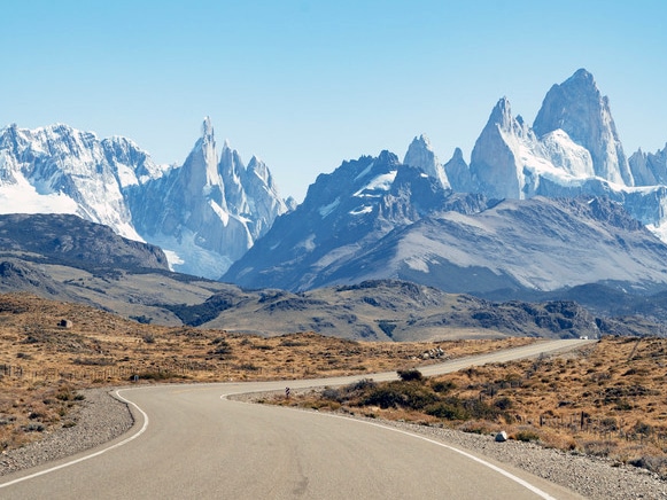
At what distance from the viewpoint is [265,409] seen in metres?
43.0

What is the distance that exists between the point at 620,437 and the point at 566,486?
1655cm

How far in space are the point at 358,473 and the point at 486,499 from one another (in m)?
4.17

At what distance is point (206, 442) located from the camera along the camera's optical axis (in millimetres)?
26518

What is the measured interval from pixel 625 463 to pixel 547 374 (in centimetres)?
5519

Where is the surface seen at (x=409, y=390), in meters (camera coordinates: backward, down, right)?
(-50.14, 8.60, 4.63)

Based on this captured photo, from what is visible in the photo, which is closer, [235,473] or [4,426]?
[235,473]

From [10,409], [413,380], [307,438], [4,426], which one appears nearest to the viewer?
[307,438]

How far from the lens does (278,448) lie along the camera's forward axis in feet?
80.8

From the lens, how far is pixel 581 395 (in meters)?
59.2

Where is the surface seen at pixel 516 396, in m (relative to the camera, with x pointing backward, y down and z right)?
(-60.08, 10.76, 13.41)

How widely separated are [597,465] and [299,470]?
29.0 feet

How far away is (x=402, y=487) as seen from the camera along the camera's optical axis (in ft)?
59.2

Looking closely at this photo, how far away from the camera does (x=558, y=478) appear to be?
19943mm

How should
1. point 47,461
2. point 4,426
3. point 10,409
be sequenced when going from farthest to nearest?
point 10,409
point 4,426
point 47,461

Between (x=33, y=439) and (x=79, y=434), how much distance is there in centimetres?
216

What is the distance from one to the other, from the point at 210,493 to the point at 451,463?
24.0 feet

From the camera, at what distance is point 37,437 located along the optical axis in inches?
1186

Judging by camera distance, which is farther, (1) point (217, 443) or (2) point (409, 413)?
(2) point (409, 413)

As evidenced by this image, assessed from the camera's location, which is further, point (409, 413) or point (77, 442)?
point (409, 413)

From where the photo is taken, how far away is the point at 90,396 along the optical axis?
5338cm

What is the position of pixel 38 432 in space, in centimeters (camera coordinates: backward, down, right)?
(-3173, 699, -1125)

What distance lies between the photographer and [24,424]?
33.7 m
